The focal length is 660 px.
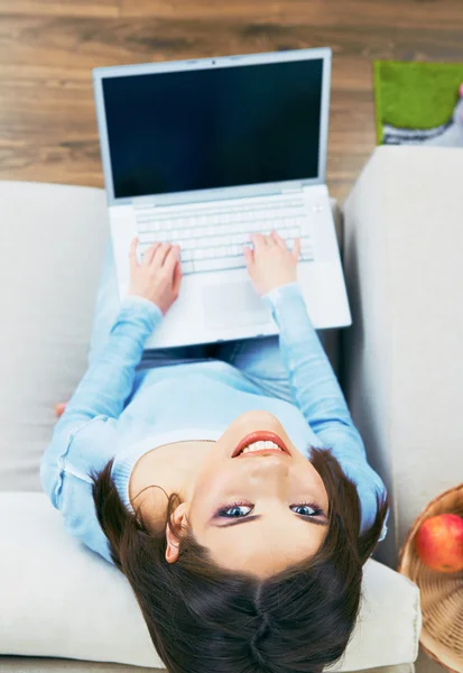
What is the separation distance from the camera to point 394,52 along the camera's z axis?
1913 millimetres

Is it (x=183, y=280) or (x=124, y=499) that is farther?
(x=183, y=280)

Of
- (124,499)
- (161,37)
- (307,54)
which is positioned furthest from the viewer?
(161,37)

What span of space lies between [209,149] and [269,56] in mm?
190

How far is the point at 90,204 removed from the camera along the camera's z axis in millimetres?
1366

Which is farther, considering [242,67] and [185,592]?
[242,67]

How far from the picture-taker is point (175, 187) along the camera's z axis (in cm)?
124

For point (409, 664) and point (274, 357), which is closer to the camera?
point (409, 664)

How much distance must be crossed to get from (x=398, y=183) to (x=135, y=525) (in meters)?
0.70

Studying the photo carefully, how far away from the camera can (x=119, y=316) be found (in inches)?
45.7

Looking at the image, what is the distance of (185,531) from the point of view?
2.73ft

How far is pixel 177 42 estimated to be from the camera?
1.87 m

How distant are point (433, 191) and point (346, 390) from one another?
1.43 ft

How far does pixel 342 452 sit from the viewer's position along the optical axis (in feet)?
3.43

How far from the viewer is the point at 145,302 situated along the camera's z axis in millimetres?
1152

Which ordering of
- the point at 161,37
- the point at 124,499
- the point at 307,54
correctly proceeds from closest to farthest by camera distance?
1. the point at 124,499
2. the point at 307,54
3. the point at 161,37

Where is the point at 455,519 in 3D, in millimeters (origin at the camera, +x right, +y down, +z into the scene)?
(356, 291, 1052)

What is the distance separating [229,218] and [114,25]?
3.17ft

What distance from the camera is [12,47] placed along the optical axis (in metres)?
1.83

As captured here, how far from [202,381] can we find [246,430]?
0.27m

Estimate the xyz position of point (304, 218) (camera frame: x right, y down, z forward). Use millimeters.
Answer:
(138, -224, 1251)

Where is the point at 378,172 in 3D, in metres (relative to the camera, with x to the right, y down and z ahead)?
(0.25, -0.28, 1.14)

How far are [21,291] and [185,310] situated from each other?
0.33 metres
